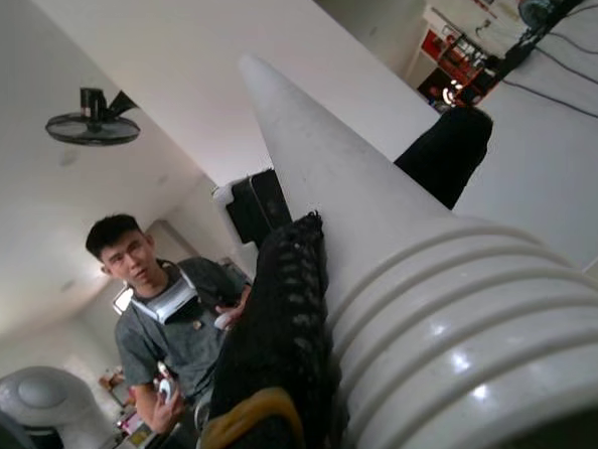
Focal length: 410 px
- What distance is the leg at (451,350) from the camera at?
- I'd say 0.070 metres.
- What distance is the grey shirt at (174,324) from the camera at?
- I'd say 1.284 metres.
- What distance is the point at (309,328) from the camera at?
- I'd say 0.072 metres.
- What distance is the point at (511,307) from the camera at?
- I'd say 0.071 metres.
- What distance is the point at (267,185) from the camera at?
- I'd say 0.202 metres.
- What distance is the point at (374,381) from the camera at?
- I'd say 0.073 metres.
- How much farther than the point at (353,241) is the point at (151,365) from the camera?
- Looks like 1.233 metres.
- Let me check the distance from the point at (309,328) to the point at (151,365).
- Looks like 1.405 metres.
